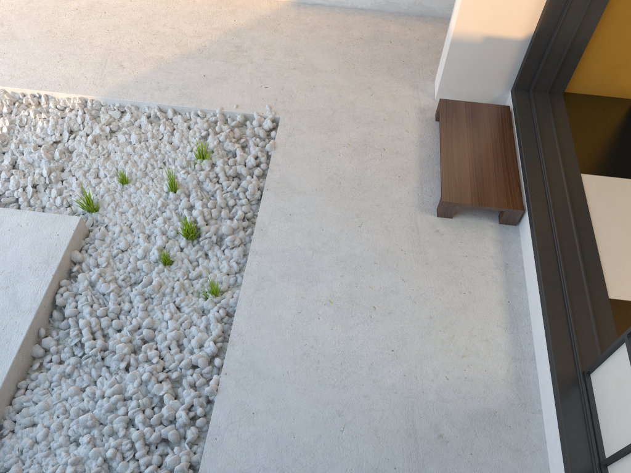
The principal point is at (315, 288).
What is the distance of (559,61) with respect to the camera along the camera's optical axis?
8.38ft

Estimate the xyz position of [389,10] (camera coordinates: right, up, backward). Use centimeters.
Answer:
(45, 169, -332)

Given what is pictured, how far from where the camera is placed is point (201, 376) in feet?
6.41

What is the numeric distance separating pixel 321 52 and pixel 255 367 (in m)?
1.97

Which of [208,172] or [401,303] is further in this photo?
[208,172]

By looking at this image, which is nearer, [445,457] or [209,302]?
[445,457]

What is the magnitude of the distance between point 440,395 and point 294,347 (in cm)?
55

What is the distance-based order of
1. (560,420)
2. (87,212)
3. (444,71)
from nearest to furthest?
(560,420) < (87,212) < (444,71)

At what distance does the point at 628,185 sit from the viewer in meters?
2.38

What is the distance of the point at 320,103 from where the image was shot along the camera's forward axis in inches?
111

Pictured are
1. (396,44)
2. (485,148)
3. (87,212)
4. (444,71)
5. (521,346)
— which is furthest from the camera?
(396,44)

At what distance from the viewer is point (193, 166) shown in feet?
8.33

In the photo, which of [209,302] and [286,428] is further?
[209,302]

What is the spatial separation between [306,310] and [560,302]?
0.95 meters

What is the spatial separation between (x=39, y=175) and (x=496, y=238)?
2038mm

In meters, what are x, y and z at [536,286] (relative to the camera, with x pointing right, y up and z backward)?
(0.86, 0.00, -2.11)

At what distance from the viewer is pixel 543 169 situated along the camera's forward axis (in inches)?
94.2

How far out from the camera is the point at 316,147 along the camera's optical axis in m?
2.62

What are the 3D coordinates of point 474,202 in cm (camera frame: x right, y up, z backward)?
(68, 37, -233)

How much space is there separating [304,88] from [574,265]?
1.63 metres

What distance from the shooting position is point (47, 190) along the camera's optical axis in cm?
241

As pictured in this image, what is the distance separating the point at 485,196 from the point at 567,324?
0.68m

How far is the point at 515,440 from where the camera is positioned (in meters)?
1.85
